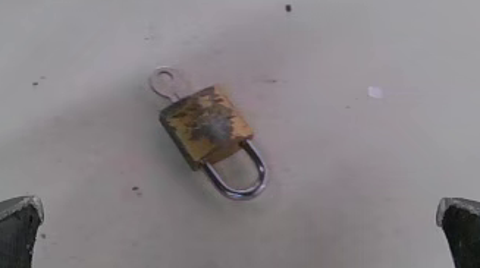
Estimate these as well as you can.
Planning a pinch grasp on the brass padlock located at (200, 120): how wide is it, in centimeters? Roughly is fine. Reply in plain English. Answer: The brass padlock located at (200, 120) is roughly 2 centimeters across.
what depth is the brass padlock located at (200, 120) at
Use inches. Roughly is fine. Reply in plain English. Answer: Seen from the camera, the brass padlock located at (200, 120) lies at a depth of 7 inches.
